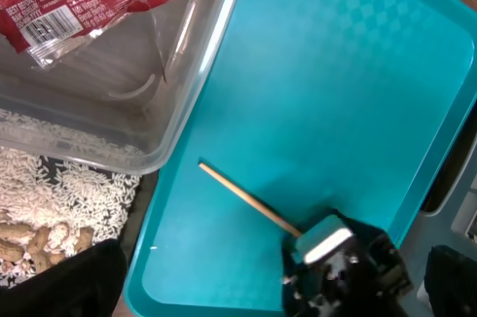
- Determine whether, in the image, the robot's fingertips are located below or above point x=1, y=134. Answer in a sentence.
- In the image, the robot's fingertips are below point x=1, y=134.
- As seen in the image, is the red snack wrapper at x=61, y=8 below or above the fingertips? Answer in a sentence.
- In the image, the red snack wrapper at x=61, y=8 is above the fingertips.
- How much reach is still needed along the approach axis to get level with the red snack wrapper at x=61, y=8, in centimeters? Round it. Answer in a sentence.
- Counting only the direction the gripper points, the red snack wrapper at x=61, y=8 is ahead of the jaw tips by 15 centimeters.
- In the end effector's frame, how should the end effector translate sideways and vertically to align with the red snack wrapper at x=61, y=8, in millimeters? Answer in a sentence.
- The in-plane displacement from the gripper axis to the red snack wrapper at x=61, y=8 amounts to 138 millimeters to the left and 63 millimeters up.
